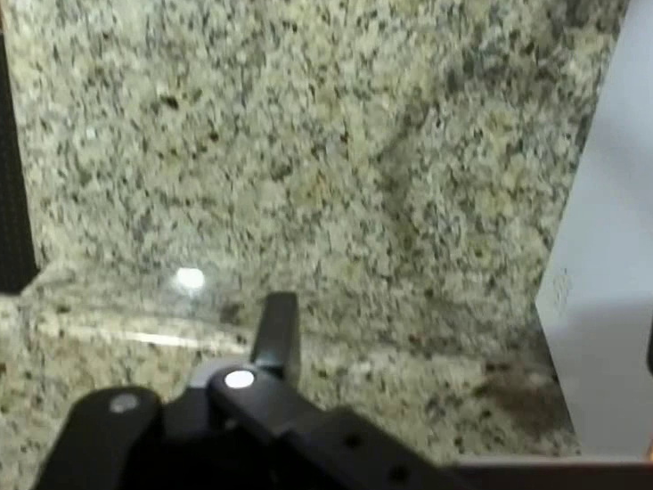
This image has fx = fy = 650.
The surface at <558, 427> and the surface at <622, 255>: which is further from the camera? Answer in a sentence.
Looking at the surface at <558, 427> and the surface at <622, 255>, the one further back is the surface at <558, 427>.
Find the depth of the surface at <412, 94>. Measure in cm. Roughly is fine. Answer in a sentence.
The surface at <412, 94> has a depth from the camera of 50 centimetres.
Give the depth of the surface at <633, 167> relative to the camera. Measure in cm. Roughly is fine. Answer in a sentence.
The estimated depth of the surface at <633, 167> from the camera is 40 centimetres.
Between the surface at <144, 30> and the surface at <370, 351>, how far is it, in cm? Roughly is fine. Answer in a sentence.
The surface at <370, 351> and the surface at <144, 30> sit about 30 centimetres from each other.
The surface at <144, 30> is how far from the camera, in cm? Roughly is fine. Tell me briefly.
The depth of the surface at <144, 30> is 50 centimetres.
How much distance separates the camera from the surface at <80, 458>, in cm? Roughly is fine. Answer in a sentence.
The z-distance from the camera to the surface at <80, 458> is 10 centimetres.
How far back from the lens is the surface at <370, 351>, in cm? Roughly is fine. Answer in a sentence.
The picture puts the surface at <370, 351> at a depth of 50 centimetres.
